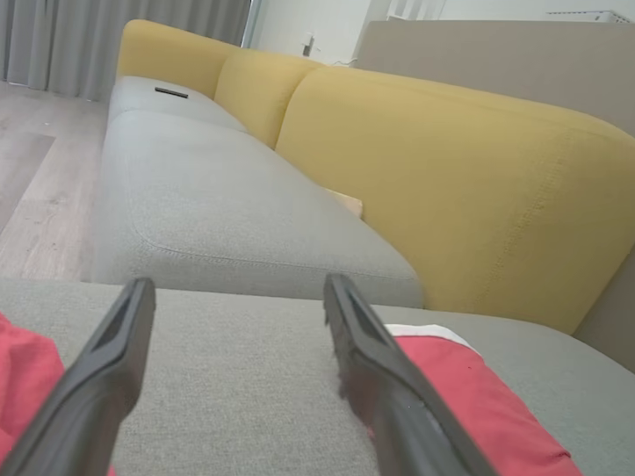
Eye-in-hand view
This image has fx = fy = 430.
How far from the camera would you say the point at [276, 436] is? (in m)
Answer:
0.28 m or so.
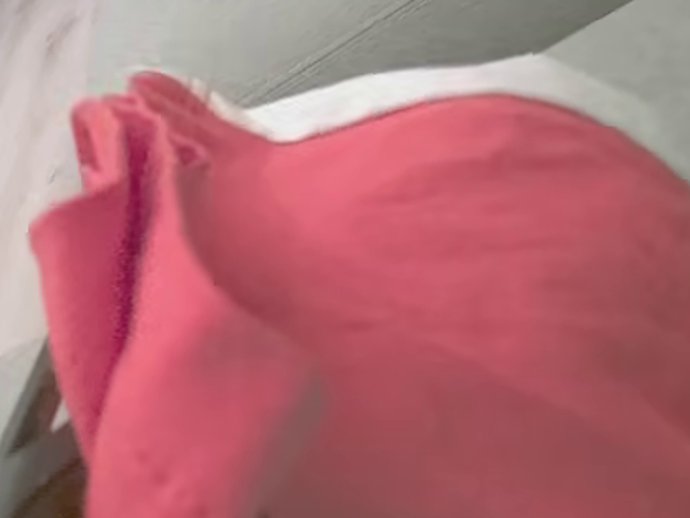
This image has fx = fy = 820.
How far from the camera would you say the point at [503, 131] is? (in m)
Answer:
0.17 m or so.
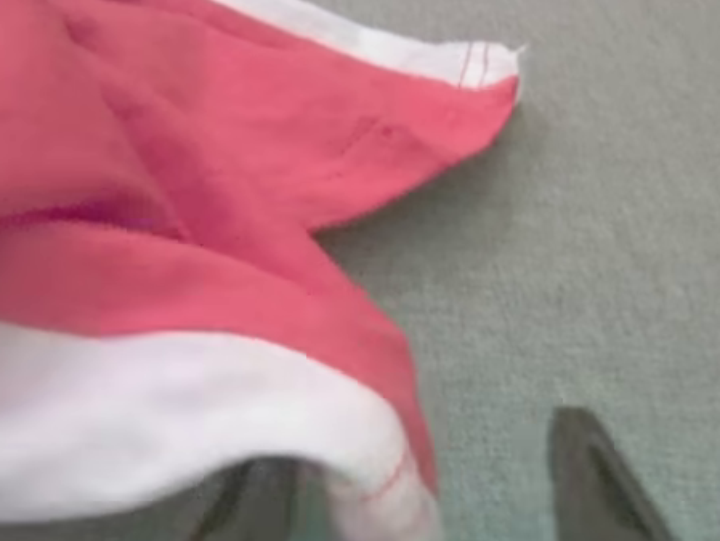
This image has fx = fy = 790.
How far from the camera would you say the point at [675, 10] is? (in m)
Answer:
0.29 m or so.
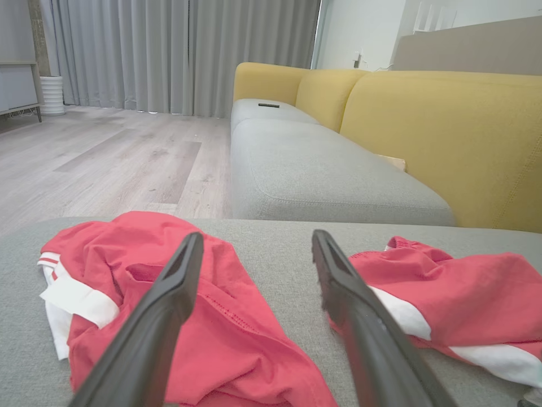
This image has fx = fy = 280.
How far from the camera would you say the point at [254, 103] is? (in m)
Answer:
2.19 m or so.
